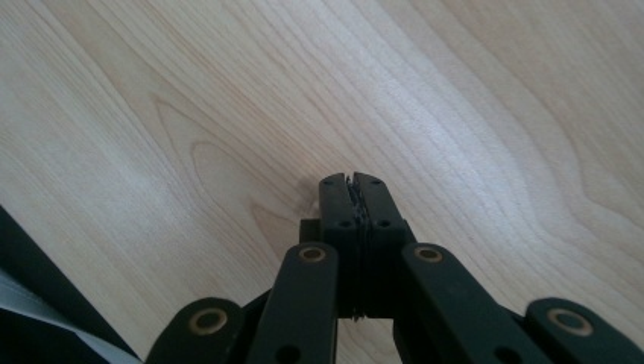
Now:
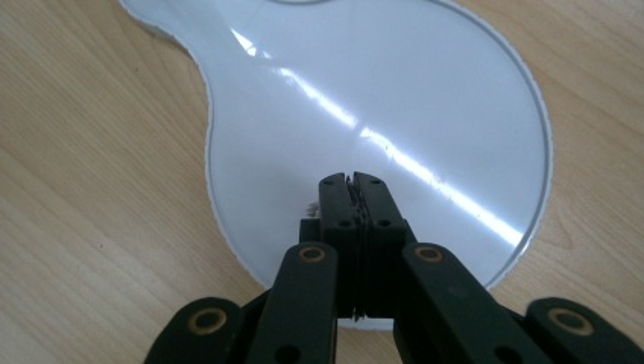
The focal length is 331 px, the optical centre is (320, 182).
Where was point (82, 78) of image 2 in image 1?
out of view
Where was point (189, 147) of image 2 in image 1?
out of view
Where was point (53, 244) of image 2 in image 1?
out of view
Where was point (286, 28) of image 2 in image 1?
out of view
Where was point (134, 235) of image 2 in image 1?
out of view
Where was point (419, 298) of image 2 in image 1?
on the gripper
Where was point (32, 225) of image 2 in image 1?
out of view
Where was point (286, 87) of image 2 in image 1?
out of view
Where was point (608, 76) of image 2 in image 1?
out of view
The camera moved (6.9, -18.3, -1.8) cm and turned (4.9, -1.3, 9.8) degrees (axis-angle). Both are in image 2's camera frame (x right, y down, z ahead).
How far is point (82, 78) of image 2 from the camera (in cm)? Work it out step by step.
Same point in image 1: out of view, so can't triangulate
Depth by eye: about 18.6 cm
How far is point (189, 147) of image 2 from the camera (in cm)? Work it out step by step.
Same point in image 1: out of view, so can't triangulate
Depth by eye: about 18.1 cm
